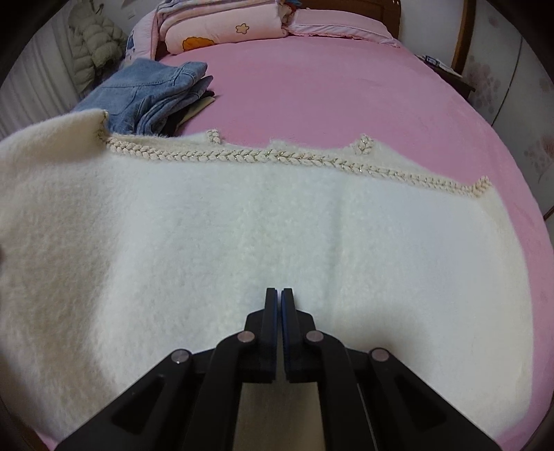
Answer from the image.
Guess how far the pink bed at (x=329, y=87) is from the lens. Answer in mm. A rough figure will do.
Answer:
324 millimetres
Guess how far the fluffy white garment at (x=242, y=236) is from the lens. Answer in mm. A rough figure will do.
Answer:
138 millimetres
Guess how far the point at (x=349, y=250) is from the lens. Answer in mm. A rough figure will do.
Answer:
135 millimetres
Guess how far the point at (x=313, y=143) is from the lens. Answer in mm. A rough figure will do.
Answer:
233 millimetres
